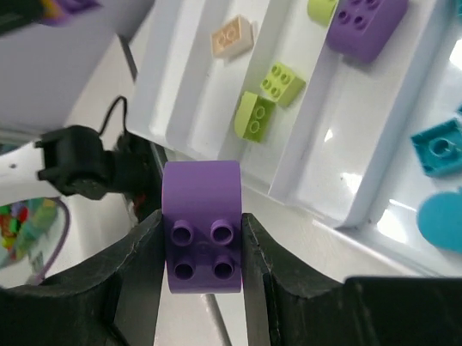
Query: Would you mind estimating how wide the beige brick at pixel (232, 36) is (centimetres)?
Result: 6cm
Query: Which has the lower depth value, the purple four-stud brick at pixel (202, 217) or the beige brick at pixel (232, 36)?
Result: The purple four-stud brick
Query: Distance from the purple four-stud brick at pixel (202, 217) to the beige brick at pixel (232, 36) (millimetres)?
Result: 313mm
